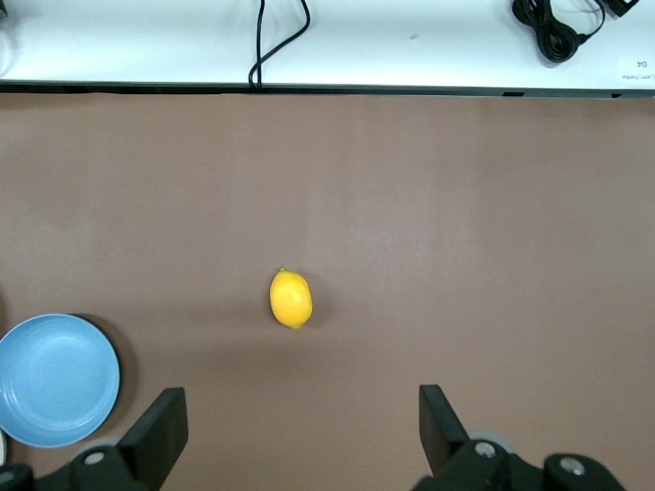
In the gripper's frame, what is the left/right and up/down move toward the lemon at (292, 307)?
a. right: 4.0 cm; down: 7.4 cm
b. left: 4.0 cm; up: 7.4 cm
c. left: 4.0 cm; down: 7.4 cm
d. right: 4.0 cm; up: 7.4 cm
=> c. left: 4.0 cm; down: 7.4 cm
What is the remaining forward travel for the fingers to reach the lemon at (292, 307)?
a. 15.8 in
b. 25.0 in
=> a. 15.8 in
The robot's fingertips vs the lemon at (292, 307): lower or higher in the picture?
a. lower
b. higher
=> a. lower
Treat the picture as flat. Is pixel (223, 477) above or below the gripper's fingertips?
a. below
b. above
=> a. below
